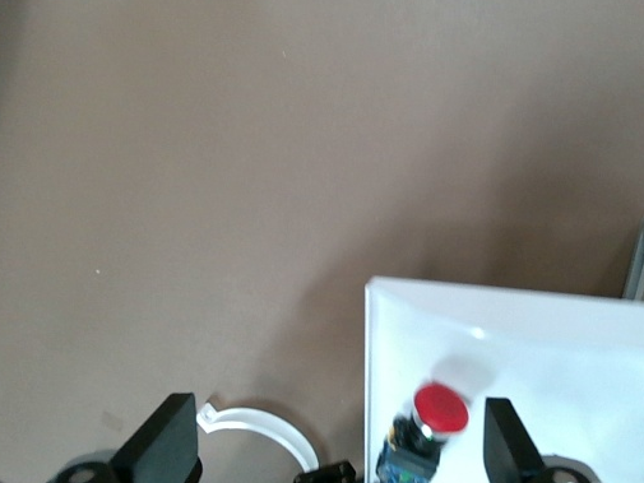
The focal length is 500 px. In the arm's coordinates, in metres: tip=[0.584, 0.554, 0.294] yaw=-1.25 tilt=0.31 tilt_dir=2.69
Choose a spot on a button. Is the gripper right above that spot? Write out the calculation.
Button: pixel (426, 426)
Spot straight below the gripper: (434, 187)
Offset right in the image ≈ 0.017 m
Offset up in the image ≈ -0.104 m
Image right, in the arm's axes = (cos(yaw), sin(yaw)) = (cos(-1.25), sin(-1.25)) = (0.315, -0.949)
Image up, in the arm's axes = (-sin(yaw), cos(yaw)) = (0.949, 0.315)
Move = offset right · image right + offset up · image up = 0.017 · (0.315, -0.949) + (-0.104) · (0.949, 0.315) = (-0.093, -0.049) m
New position = tip + move = (0.584, 0.554) + (-0.093, -0.049) = (0.491, 0.505) m
Length of the move = √((-0.093)² + (-0.049)²) = 0.105 m
Lined up (within 0.02 m)? 0.105 ≥ 0.02, so no
